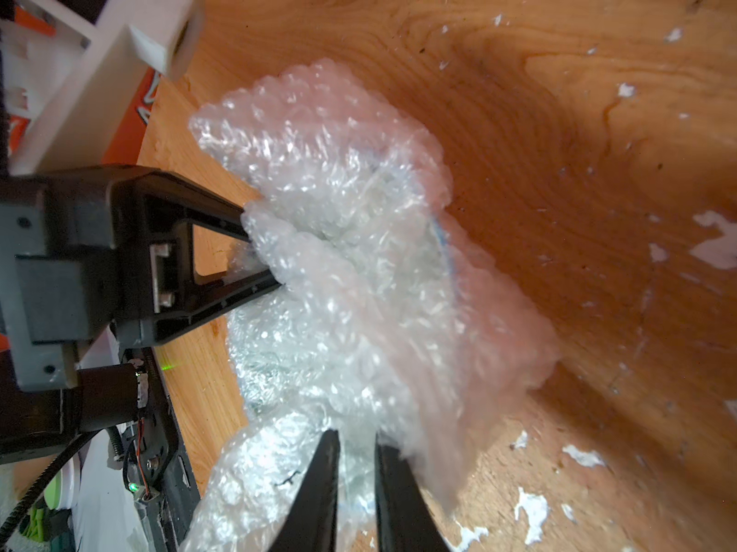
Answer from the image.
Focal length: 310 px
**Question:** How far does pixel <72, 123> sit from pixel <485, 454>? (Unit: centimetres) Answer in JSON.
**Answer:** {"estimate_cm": 19.6}

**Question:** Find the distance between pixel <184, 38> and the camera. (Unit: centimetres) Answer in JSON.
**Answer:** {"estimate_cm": 11.9}

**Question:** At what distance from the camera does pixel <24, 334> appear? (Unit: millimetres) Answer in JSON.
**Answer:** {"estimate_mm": 97}

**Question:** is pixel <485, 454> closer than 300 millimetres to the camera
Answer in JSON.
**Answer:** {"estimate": true}

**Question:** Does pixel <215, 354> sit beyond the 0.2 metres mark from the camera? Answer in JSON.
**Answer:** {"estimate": true}

